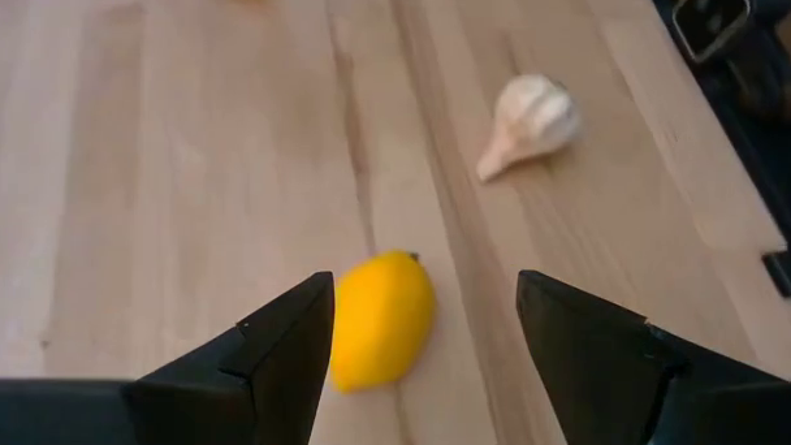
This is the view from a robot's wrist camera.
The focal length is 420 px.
> Is the separation between the white garlic seen at (536, 113) and the tool tip below 0.4 m? Reply YES or NO.
YES
> How far does the arm still need to advance before the fingertips are even with the yellow lemon seen at (384, 318)?
0.061 m
> Is the gripper more to the left than the yellow lemon seen at (384, 318) is? Reply YES or NO.
NO
> you need to point at the yellow lemon seen at (384, 318) - up or down in your camera picture?
Down
